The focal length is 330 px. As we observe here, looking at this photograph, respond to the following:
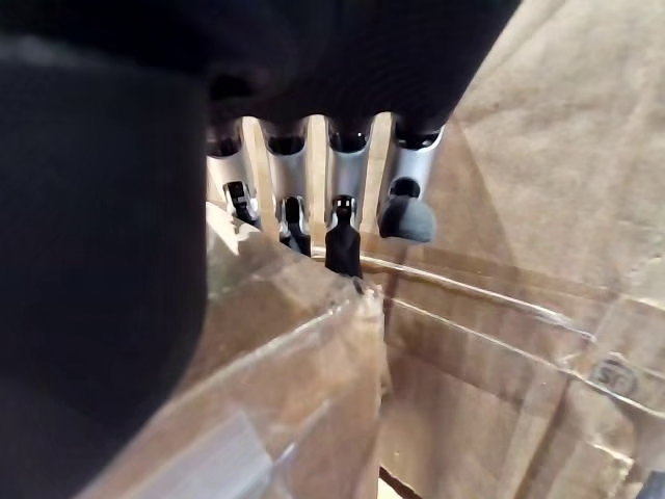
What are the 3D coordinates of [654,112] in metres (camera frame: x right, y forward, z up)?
(0.146, 0.139, 0.066)

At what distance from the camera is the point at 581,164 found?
0.158 metres

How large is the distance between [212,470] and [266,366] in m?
0.026

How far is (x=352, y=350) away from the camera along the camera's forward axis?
4.03 inches

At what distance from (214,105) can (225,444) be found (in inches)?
2.96

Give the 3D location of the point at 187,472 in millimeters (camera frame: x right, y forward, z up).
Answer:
(-29, 73, -46)

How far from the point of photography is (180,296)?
6.3 cm

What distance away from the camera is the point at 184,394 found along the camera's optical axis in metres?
0.070

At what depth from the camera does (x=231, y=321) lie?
8.5 cm

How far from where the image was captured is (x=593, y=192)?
157mm

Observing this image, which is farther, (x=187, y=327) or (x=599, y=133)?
(x=599, y=133)

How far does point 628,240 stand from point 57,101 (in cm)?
21.3

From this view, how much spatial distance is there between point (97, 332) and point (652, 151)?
8.38 inches

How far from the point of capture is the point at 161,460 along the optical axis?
70mm

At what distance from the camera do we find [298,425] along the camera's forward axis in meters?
0.093

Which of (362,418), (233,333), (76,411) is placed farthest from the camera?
(362,418)

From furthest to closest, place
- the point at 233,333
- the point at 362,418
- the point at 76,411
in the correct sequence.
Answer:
the point at 362,418
the point at 233,333
the point at 76,411

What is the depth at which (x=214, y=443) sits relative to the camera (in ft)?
0.249

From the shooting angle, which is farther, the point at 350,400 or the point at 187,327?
the point at 350,400

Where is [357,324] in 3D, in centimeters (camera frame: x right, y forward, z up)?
(1.3, 10.2, -1.8)

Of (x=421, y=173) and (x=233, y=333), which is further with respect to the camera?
(x=421, y=173)

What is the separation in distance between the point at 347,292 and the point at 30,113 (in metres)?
0.080
